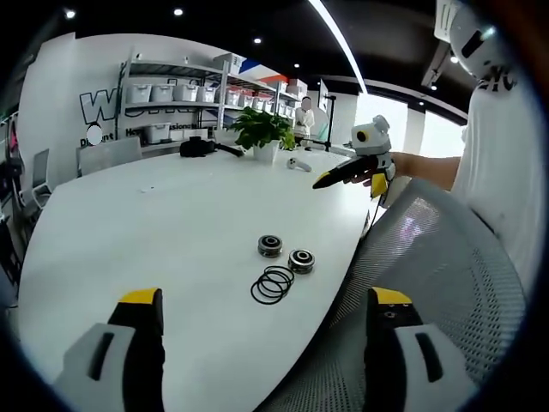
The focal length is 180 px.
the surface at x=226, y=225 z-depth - 0.37 m.
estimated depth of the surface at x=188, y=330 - 0.16 m.
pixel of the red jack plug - Red jack plug not found.
